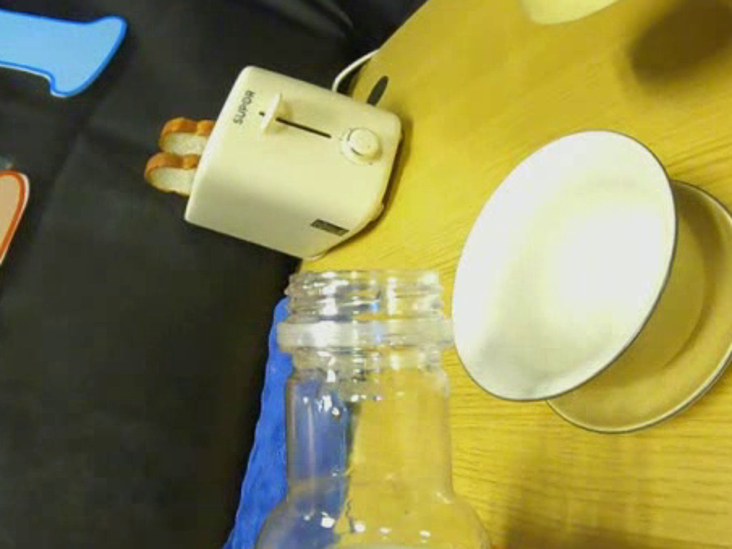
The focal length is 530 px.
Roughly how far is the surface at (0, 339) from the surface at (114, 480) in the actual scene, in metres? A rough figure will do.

0.21

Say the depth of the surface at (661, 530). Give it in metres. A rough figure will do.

0.13

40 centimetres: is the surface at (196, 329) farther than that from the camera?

yes

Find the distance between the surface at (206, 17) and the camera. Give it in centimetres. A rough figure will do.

67

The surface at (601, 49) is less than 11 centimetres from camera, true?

no

